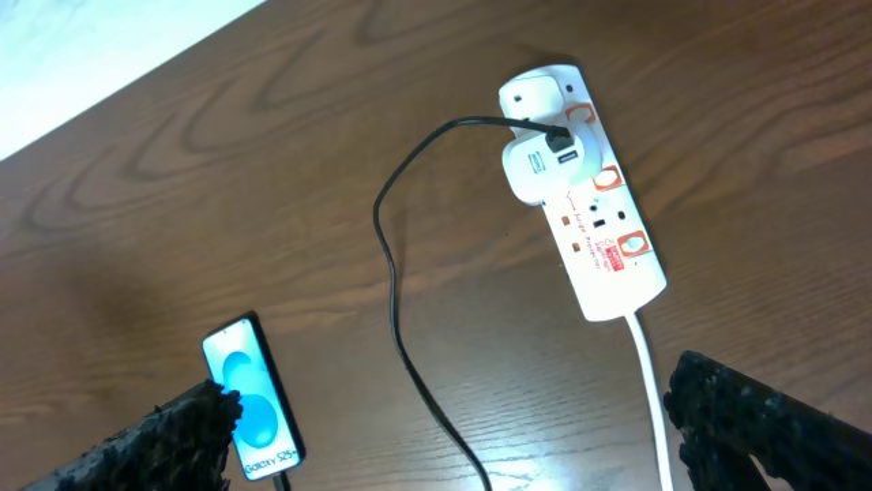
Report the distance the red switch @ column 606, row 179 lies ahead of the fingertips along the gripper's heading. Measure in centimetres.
26.0
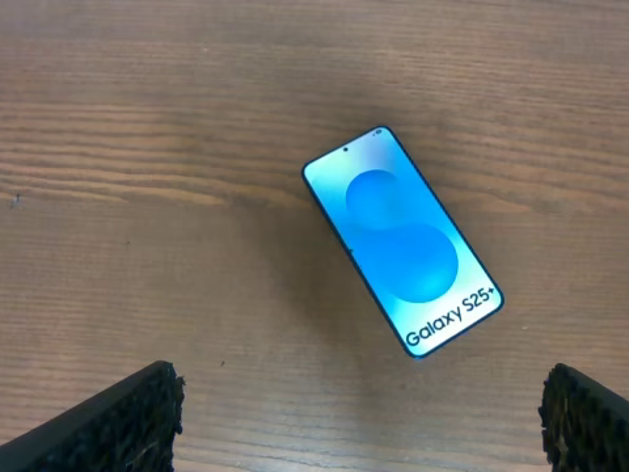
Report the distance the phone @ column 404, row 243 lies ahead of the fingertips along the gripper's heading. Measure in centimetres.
19.2
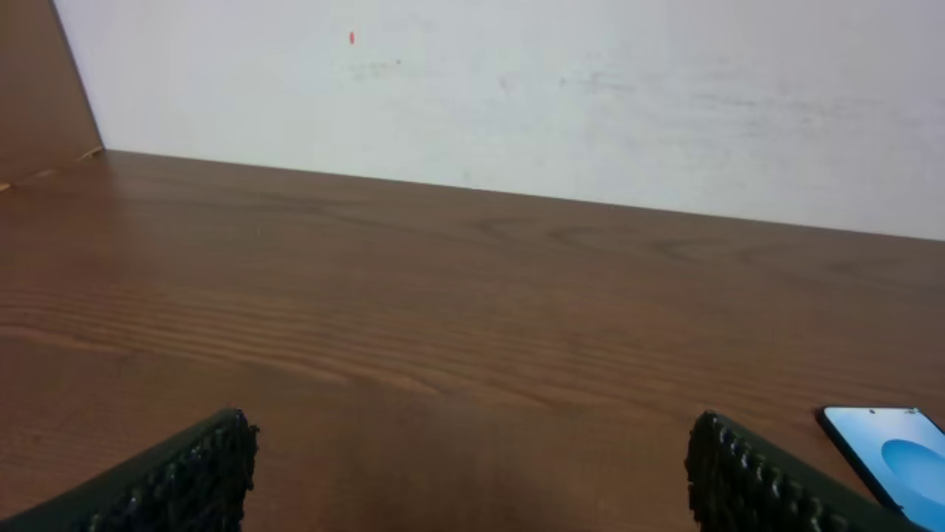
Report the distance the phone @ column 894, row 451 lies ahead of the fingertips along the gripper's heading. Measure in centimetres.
14.8
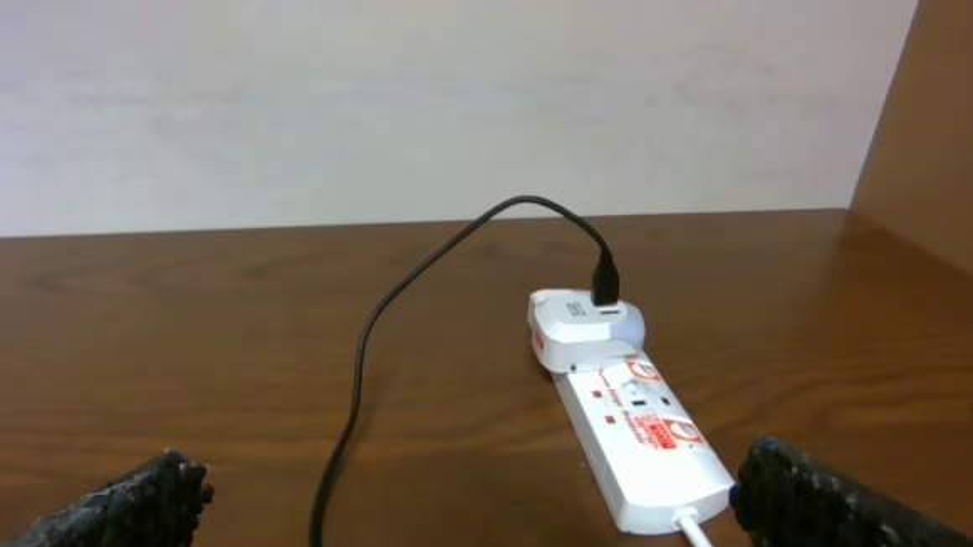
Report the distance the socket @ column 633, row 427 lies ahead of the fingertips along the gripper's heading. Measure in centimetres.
17.8
